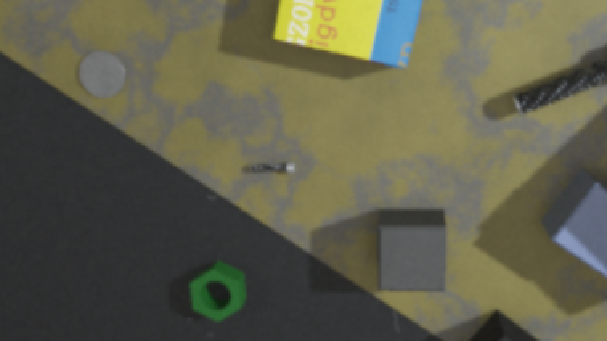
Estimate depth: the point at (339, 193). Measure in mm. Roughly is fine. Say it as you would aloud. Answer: four hundred four millimetres
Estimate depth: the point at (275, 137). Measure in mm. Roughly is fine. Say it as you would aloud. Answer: four hundred two millimetres
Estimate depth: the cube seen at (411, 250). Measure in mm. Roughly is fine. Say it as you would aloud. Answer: three hundred seventy-one millimetres
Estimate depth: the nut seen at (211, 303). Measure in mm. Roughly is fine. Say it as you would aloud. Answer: four hundred twenty-one millimetres
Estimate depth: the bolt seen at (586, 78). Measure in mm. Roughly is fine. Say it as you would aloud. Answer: three hundred sixty millimetres
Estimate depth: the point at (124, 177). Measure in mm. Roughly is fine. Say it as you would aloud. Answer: four hundred nineteen millimetres
